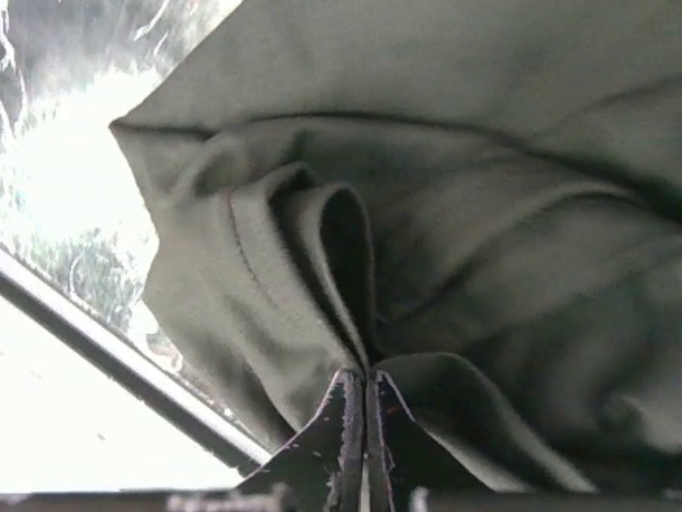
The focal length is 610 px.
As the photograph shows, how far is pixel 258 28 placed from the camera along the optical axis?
0.554ft

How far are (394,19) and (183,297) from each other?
101mm

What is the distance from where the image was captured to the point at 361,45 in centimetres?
15.4

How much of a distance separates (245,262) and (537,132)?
0.265ft

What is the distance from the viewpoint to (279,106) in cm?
17.4

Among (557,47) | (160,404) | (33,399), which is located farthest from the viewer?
(33,399)

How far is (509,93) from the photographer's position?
0.487ft

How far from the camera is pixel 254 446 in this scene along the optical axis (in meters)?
0.308

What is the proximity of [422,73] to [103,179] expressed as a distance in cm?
14.3

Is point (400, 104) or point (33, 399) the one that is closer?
point (400, 104)

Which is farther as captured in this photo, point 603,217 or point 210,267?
point 210,267

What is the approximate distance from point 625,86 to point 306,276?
86mm

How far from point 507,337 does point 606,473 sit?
1.74 inches

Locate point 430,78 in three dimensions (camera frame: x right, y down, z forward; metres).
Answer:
(0.022, -0.044, 0.152)

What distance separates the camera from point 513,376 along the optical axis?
160 millimetres

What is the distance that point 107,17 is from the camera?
0.645 ft

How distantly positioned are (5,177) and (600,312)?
0.245 metres

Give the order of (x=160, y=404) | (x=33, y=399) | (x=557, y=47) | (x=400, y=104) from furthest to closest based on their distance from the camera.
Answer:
(x=33, y=399) > (x=160, y=404) > (x=400, y=104) > (x=557, y=47)

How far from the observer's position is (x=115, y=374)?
1.078ft

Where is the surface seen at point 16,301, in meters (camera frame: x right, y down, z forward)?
(-0.172, 0.025, 0.328)

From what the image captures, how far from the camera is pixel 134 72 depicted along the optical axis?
0.668 ft

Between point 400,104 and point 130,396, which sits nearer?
point 400,104

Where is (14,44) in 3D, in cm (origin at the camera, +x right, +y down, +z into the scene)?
(-11.3, -7.3, 22.1)
